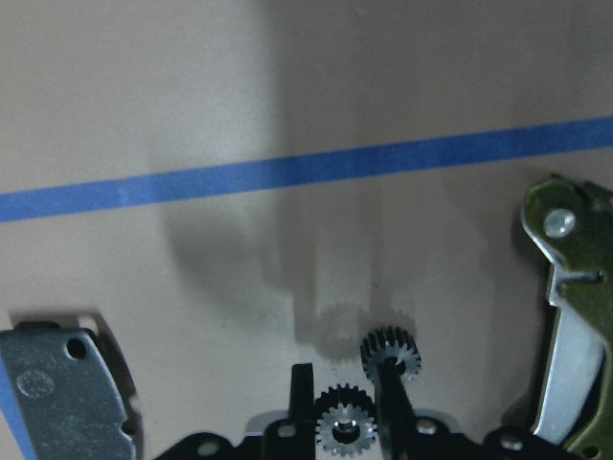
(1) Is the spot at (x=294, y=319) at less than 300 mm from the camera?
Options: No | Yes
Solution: Yes
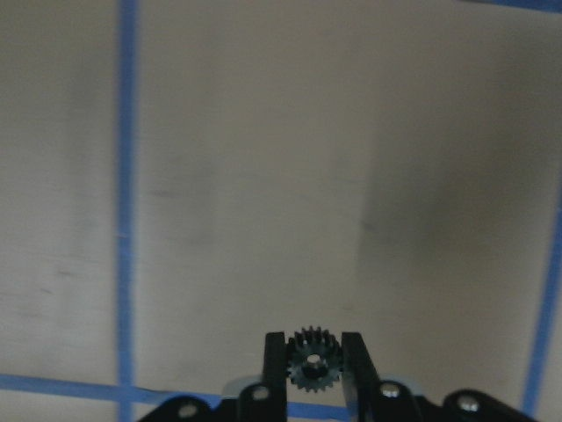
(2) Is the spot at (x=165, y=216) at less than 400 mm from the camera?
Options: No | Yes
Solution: Yes
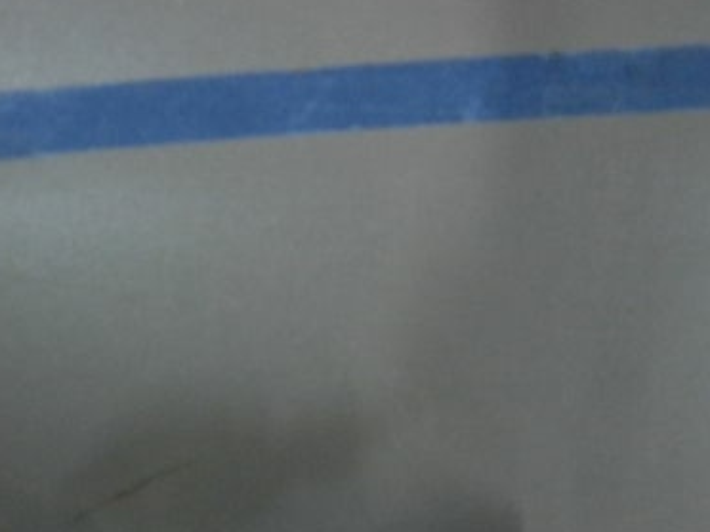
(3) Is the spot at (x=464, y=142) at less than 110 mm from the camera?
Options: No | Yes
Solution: No
